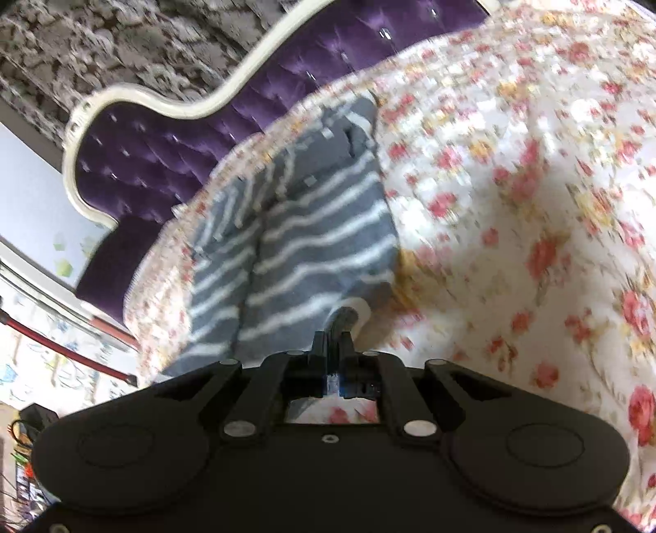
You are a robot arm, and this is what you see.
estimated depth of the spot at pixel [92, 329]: 105.8 cm
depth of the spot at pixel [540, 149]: 17.0 cm
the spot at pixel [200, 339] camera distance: 35.6 cm
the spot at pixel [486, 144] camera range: 22.4 cm
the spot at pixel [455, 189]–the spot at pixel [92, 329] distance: 148.4 cm
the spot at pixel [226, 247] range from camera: 41.5 cm
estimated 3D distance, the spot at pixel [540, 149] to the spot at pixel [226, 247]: 39.0 cm
